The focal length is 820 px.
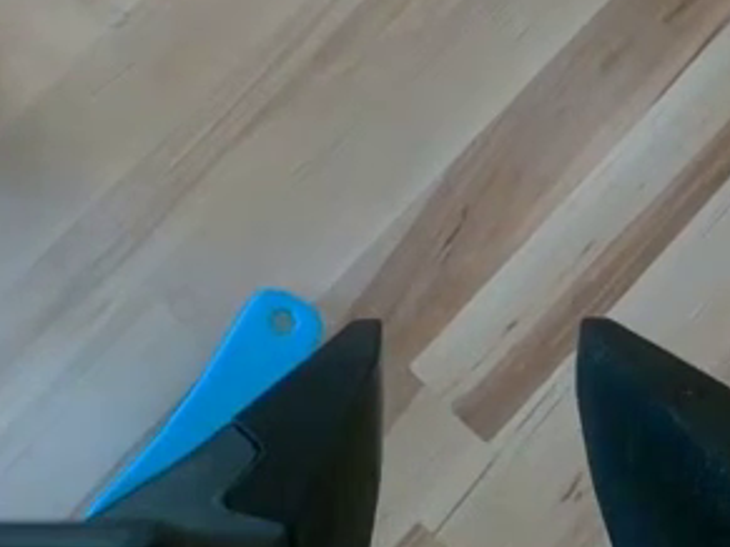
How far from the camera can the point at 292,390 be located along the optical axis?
0.084 meters

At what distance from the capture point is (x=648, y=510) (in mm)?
83

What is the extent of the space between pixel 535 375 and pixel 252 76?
166 millimetres

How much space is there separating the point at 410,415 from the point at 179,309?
100 mm

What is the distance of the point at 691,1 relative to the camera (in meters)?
0.331

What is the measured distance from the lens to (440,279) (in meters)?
0.327

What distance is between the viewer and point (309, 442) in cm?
7.2

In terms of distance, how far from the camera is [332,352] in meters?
0.093

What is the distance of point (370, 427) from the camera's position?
89mm

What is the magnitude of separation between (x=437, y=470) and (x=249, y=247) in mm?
115

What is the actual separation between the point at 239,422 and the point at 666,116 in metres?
0.299

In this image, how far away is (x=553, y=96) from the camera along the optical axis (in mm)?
329

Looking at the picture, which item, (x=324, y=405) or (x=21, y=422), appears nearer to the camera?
(x=324, y=405)

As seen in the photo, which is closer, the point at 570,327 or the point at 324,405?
the point at 324,405

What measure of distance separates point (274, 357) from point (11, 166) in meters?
0.128

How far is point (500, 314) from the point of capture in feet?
1.075

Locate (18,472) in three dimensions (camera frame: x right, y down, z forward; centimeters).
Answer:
(-13.1, 7.5, 32.2)

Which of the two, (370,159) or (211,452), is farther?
(370,159)

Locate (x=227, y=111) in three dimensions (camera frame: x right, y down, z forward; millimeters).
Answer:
(-55, -65, 325)

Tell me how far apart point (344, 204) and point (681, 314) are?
0.145 m

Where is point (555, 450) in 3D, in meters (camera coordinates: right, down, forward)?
(0.077, 0.071, 0.328)
